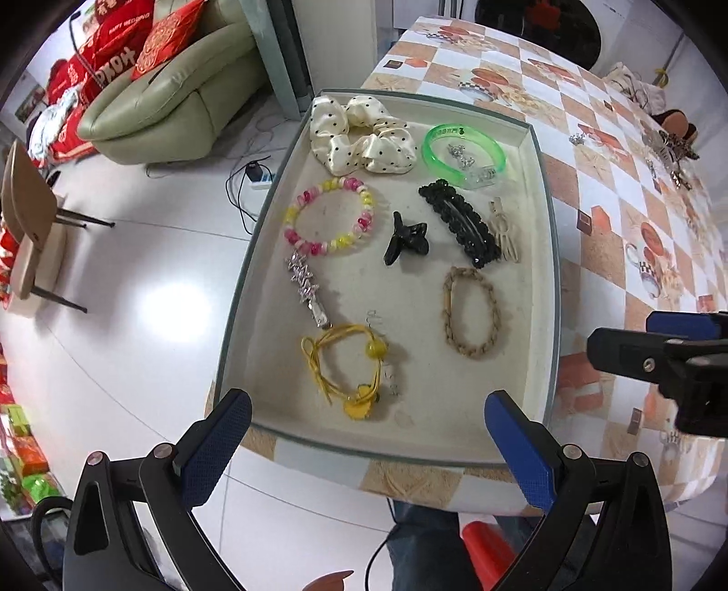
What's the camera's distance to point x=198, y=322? approx. 79.1 centimeters
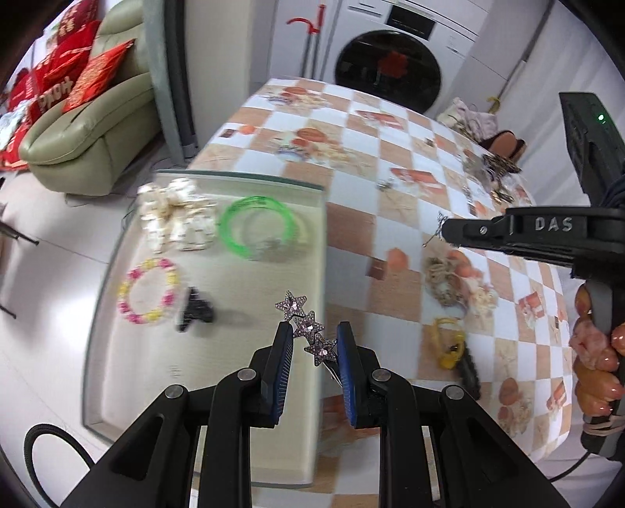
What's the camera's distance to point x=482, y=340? approx. 25.0 centimeters
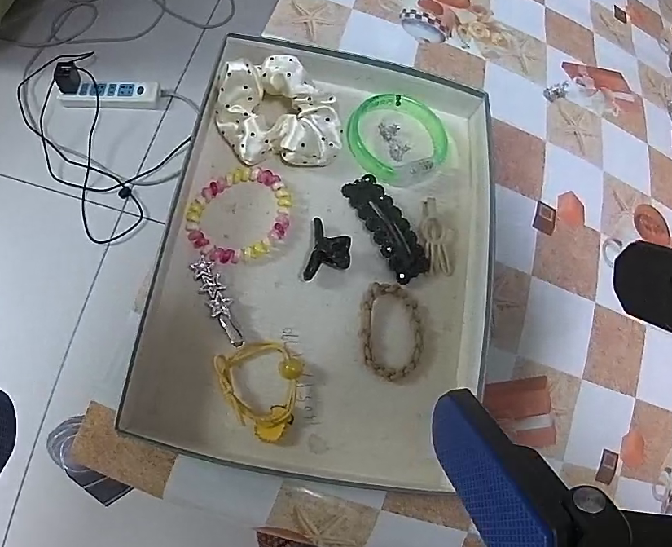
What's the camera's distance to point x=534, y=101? approx. 42.5 centimeters
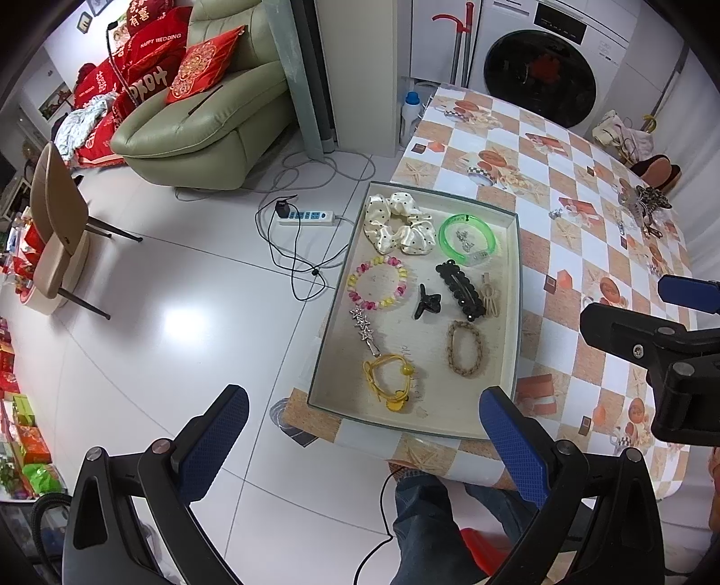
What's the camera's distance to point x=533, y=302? approx. 32.0 centimeters
